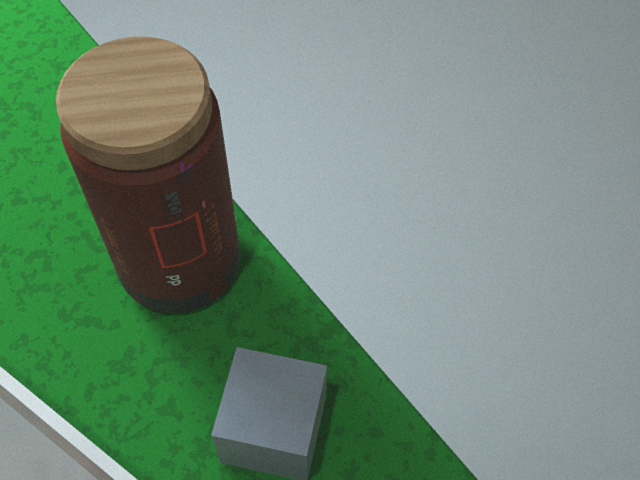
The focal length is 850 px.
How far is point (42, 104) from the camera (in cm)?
54.0
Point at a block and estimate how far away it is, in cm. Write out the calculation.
Location: (270, 414)
Opposite edges: (221, 402), (319, 424)
Size in the image = √((319 − 221)² + (424 − 402)²) = 100 px
Real size ≈ 4.7 cm
Distance = focal length × real size ÷ size in the image = 850 × 4.7 ÷ 100 = 40.0 cm
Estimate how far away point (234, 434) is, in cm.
38.7
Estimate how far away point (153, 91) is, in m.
0.35
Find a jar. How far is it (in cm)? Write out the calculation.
Location: (153, 169)
Opposite edges: (87, 201), (224, 146)
Size in the image = √((224 − 87)² + (201 − 146)²) = 148 px
Real size ≈ 6.6 cm
Distance = focal length × real size ÷ size in the image = 850 × 6.6 ÷ 148 = 37.9 cm
